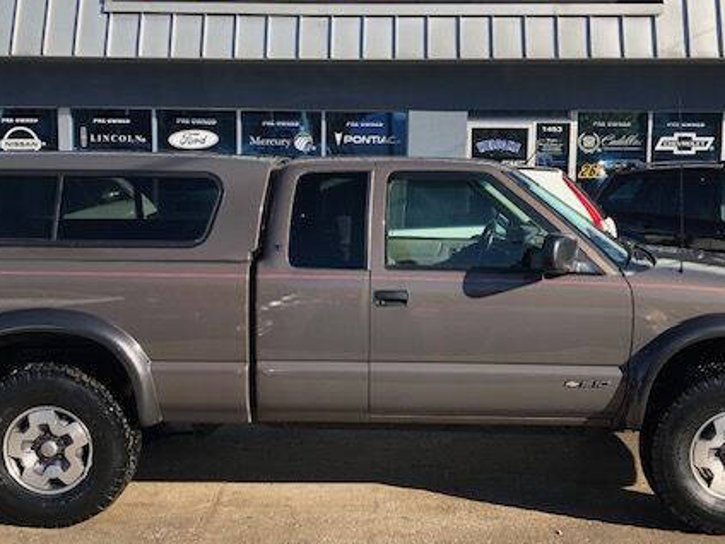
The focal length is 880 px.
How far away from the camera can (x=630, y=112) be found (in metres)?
14.2

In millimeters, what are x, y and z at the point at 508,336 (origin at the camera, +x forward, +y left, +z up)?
(3996, -663, -290)

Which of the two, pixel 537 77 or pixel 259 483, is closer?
pixel 259 483

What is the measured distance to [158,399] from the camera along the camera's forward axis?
409 cm

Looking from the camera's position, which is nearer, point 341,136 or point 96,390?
point 96,390

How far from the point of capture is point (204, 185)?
420 cm

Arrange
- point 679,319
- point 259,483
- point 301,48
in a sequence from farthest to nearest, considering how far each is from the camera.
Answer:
1. point 301,48
2. point 259,483
3. point 679,319

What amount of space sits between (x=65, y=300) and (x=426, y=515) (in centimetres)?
199

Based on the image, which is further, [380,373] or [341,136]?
[341,136]

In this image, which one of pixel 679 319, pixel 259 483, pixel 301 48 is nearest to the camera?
pixel 679 319

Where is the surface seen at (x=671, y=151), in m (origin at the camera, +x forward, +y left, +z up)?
(14.37, -5.03, 1.97)

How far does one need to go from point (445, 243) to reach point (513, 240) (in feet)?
1.05

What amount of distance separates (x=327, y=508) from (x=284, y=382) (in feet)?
2.43

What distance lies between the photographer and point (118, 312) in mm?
4016

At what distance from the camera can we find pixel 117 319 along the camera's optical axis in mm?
4021

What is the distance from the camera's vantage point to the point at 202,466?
4.97m

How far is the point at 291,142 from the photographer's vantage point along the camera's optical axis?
564 inches

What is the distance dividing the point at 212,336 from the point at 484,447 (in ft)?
6.72

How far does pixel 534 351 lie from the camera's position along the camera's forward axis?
158 inches

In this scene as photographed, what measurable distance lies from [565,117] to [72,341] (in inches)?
451

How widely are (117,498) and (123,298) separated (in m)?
1.04

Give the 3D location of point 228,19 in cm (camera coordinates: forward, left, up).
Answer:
(1328, 205, 385)

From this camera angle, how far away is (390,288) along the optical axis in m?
4.01
